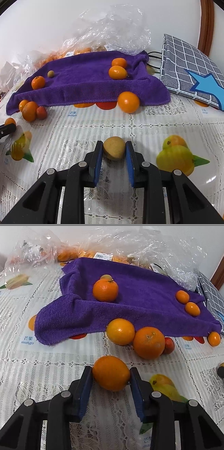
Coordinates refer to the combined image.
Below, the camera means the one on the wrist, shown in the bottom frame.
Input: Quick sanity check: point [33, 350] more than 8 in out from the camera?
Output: nope
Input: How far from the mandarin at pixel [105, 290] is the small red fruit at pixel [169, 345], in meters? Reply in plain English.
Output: The distance from the small red fruit at pixel [169, 345] to the mandarin at pixel [105, 290] is 0.122 m.
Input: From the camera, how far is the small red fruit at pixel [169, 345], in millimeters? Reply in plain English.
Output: From where the picture was taken, the small red fruit at pixel [169, 345] is about 156 mm away.
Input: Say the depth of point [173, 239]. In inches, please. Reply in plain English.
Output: The depth of point [173, 239] is 10.5 in.
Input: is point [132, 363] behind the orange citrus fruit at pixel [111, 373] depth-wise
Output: yep
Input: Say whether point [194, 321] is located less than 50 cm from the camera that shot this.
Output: yep
